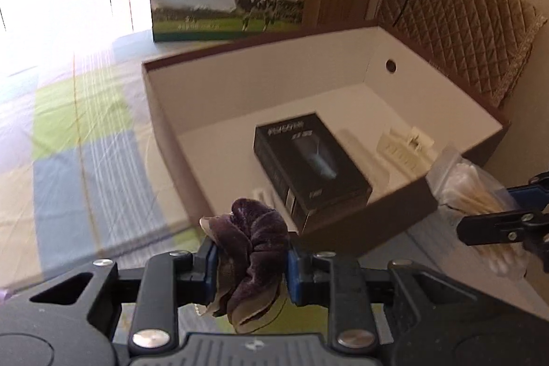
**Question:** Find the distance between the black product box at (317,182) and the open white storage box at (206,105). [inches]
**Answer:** 6.8

